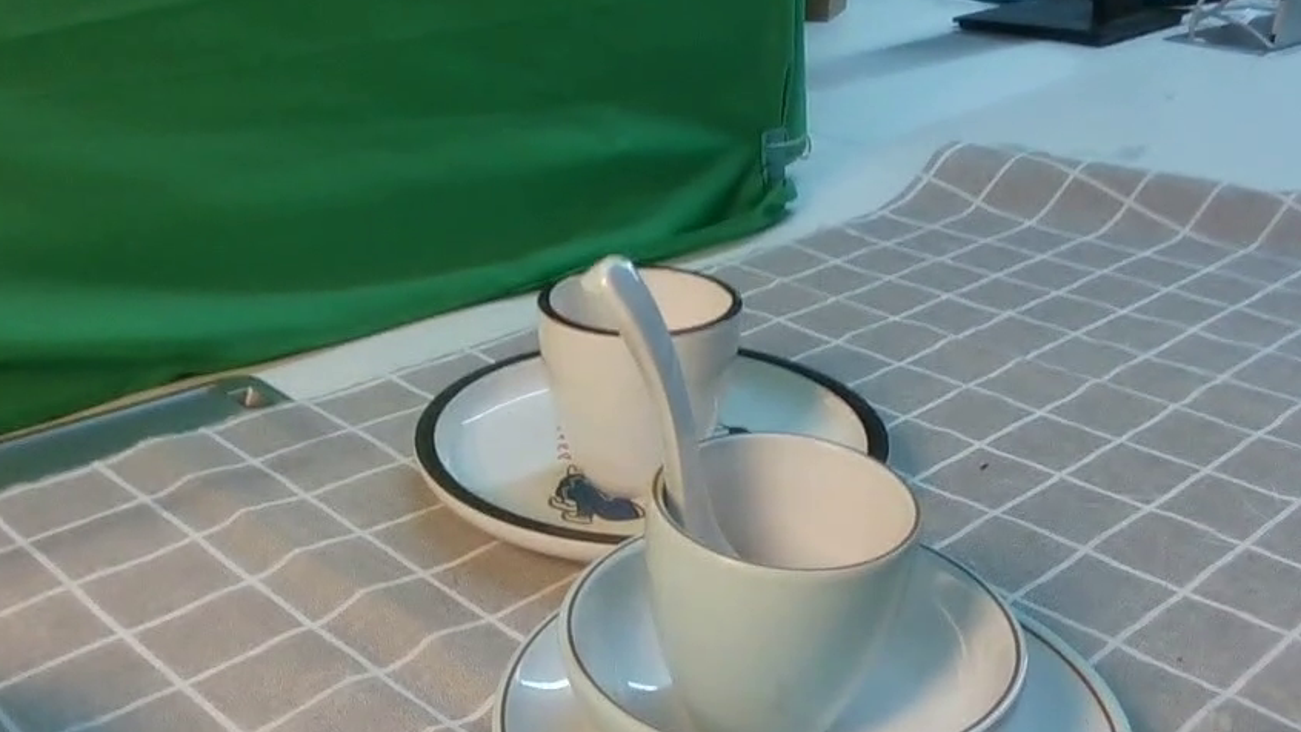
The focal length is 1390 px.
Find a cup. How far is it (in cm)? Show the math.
Pixel: (775, 615)
Edge pixels: (646, 564), (891, 625)
Apparent size = sqrt((891 - 646)^2 + (625 - 564)^2) = 252 px
True size ≈ 6.6 cm
Depth = focal length * true size / apparent size = 1390 * 6.6 / 252 = 36.4 cm
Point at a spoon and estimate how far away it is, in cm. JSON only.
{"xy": [612, 280], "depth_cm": 35.6}
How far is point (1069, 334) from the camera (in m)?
0.717
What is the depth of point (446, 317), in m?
0.728
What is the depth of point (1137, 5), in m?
1.524
